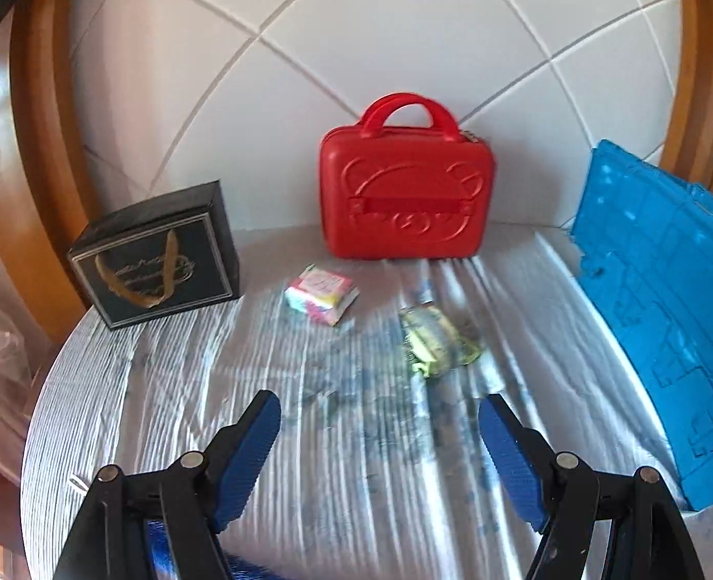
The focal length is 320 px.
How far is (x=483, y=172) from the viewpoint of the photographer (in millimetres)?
460

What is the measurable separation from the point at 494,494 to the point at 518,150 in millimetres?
670

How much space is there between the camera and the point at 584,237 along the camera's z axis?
441mm

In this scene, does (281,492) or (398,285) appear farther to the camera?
(398,285)

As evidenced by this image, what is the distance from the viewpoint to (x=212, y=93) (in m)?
0.488

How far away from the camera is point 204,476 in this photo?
6.6cm

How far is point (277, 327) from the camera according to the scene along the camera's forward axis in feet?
1.528

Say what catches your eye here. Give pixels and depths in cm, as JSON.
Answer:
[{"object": "desk", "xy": [377, 504], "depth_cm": 27.1}, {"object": "worktop", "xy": [356, 458], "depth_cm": 31.3}]

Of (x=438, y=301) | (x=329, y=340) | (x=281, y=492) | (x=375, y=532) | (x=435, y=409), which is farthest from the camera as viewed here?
(x=438, y=301)

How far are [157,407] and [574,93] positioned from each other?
3.262 ft

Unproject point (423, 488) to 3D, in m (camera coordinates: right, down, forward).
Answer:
(0.069, 0.209, 0.282)

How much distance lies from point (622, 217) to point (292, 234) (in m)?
0.623

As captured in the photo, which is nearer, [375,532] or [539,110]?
[375,532]

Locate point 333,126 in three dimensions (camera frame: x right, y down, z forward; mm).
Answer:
(-49, -322, 565)

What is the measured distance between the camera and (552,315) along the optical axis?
1.552 ft

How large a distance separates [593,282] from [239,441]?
0.575 m

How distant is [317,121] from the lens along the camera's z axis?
555 millimetres

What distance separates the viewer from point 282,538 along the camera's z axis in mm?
241
